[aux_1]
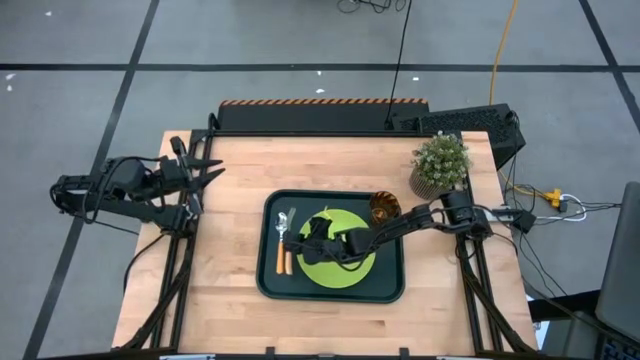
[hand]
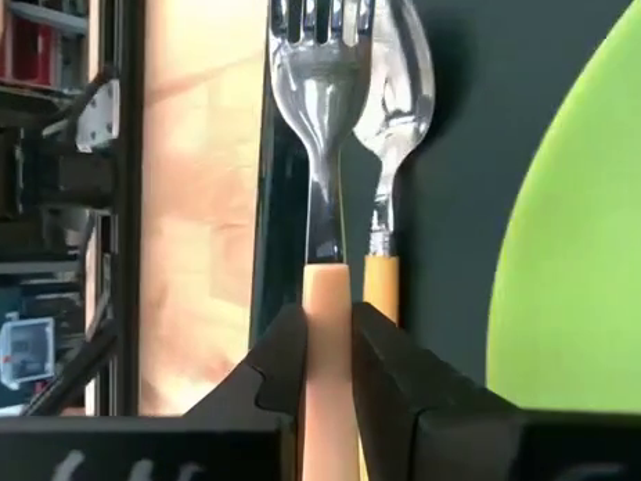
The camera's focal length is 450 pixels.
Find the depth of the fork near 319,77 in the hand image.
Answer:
0.095 meters
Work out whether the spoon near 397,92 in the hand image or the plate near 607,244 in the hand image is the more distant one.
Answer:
the spoon
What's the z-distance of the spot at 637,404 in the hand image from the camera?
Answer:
0.096 meters
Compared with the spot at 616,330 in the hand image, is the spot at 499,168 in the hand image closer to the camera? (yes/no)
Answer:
no
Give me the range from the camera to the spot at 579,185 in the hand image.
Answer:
0.097 meters
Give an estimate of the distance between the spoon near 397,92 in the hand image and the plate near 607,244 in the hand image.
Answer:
0.080 meters
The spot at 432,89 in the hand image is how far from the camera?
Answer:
0.145 meters
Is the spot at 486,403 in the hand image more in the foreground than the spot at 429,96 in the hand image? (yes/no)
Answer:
yes
